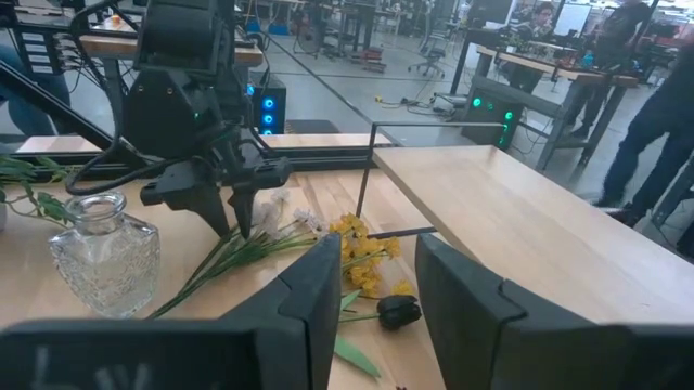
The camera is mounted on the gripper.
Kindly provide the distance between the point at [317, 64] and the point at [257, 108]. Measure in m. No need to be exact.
About 2.55 metres apart.
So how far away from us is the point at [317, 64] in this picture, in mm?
About 4771 millimetres.
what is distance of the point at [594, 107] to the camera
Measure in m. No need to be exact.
About 3.14 metres from the camera.
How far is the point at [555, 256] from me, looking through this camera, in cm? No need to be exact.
The camera is 29 centimetres from the point at [555, 256].
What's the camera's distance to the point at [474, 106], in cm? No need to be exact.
It's about 342 centimetres away.
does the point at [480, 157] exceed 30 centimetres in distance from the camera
yep
